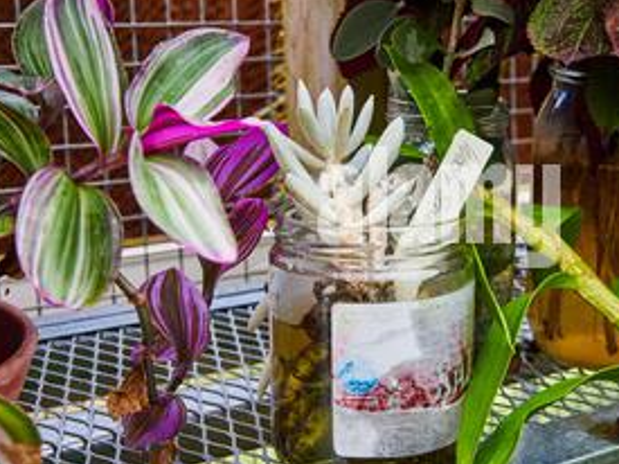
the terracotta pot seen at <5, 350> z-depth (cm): 73.8
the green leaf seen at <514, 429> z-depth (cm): 71.7
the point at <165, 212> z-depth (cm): 63.4
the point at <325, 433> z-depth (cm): 74.4
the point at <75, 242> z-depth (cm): 62.4
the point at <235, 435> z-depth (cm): 82.6
